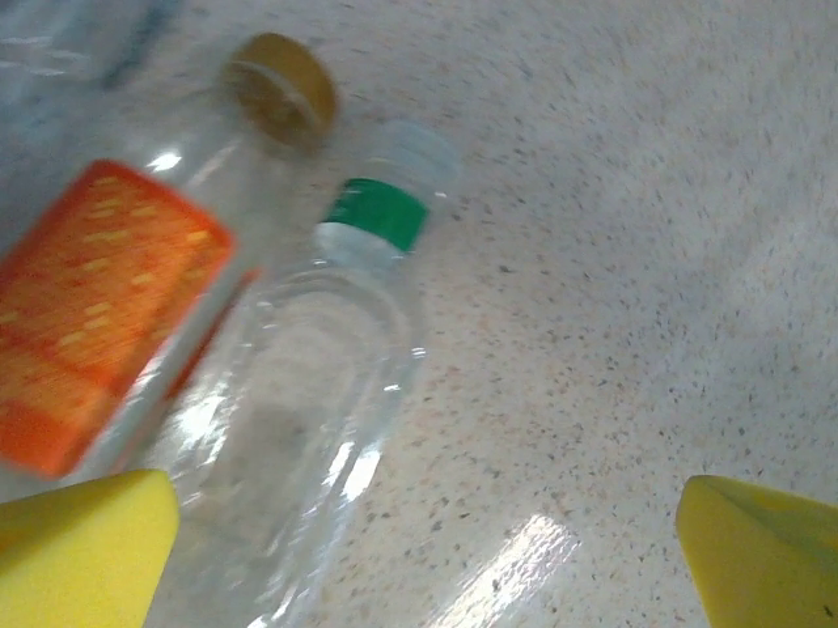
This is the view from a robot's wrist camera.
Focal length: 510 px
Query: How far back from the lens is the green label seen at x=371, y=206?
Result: approx. 0.16 metres
